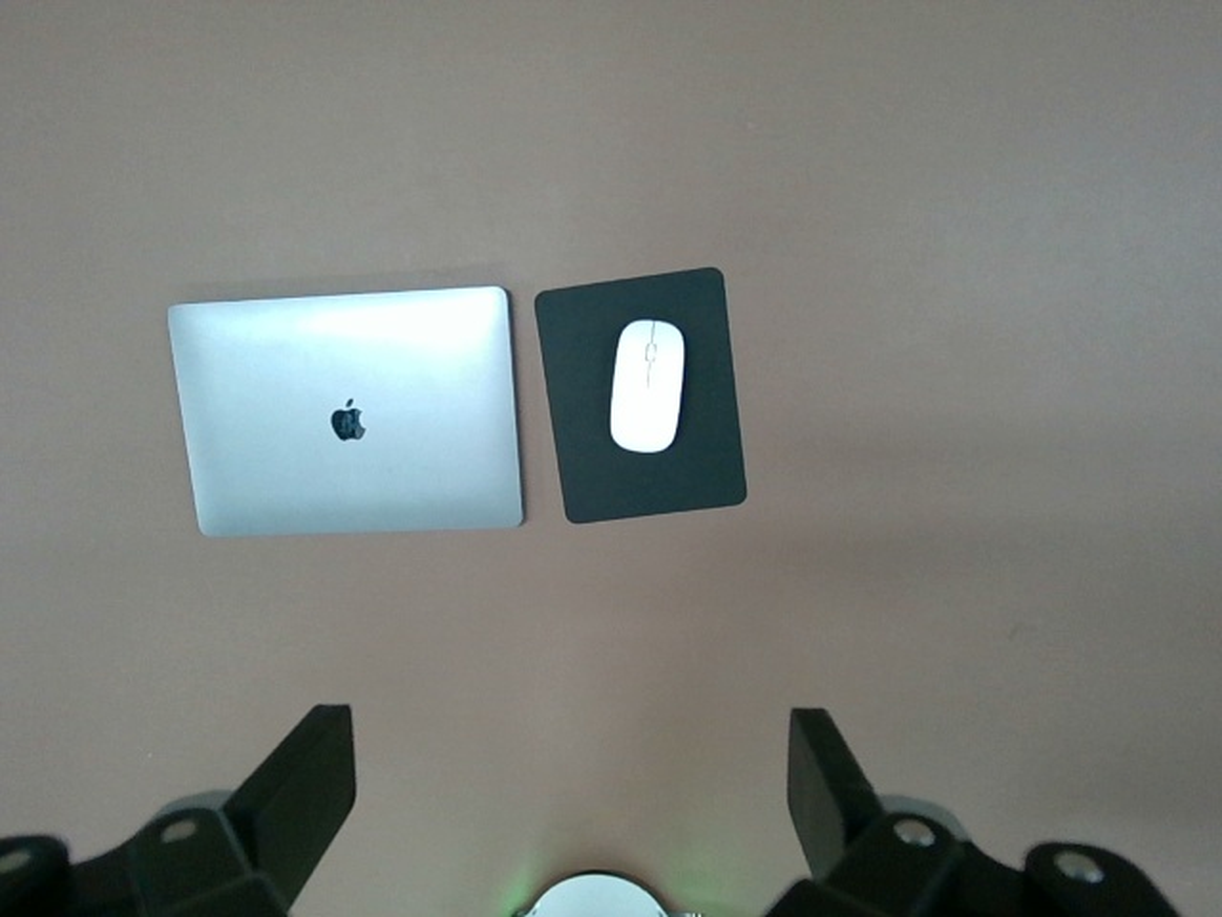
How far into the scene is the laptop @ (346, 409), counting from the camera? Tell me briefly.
The distance between the lens and the laptop @ (346, 409) is 656mm.
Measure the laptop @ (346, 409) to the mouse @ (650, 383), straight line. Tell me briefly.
The mouse @ (650, 383) lies at a distance from the laptop @ (346, 409) of about 270mm.
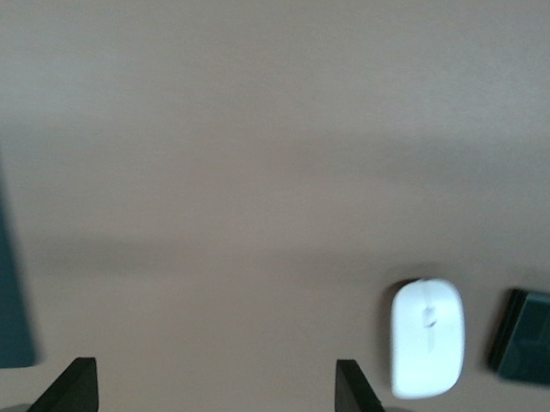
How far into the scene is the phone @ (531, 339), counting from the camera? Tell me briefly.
The distance between the lens and the phone @ (531, 339) is 347mm.
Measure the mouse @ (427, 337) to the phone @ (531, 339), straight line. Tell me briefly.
The phone @ (531, 339) lies at a distance from the mouse @ (427, 337) of about 101mm.
